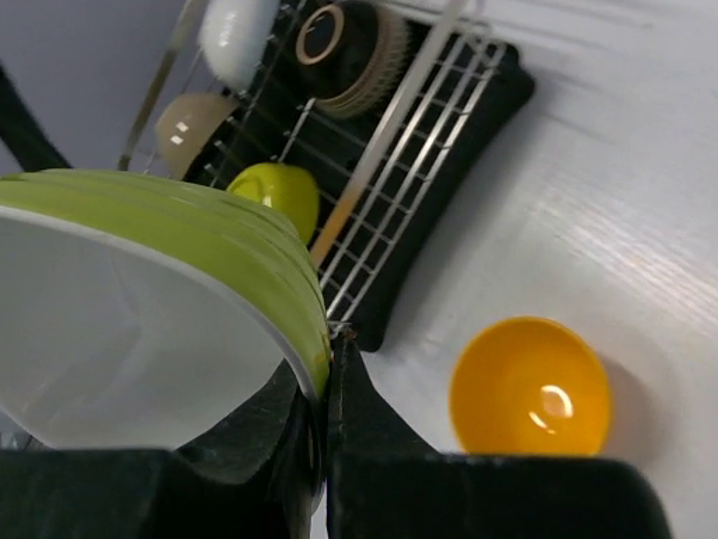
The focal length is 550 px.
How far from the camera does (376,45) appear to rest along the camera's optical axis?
474 millimetres

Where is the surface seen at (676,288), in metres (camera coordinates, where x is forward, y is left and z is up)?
(0.365, -0.209, -0.013)

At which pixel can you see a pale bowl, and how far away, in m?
(188, 122), 0.576 m

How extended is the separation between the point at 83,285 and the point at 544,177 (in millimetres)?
376

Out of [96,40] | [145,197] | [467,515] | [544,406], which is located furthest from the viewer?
[96,40]

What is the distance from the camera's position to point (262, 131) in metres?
0.59

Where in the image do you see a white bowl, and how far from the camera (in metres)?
(237, 20), 0.567 metres

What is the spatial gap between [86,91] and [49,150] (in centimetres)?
53.5

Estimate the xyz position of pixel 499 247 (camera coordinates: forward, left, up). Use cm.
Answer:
(45.9, -11.6, 1.8)

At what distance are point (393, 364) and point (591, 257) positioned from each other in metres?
0.20

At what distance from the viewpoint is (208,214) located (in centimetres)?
11.7

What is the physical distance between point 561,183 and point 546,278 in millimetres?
77

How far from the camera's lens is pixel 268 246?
0.12 m

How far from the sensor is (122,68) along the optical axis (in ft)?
2.39

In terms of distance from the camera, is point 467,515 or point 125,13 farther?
point 125,13

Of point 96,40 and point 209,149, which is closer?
point 209,149

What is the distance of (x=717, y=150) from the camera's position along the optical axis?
0.37 m

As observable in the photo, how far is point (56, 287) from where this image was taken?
0.506ft

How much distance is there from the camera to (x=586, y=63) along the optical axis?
44.3 centimetres
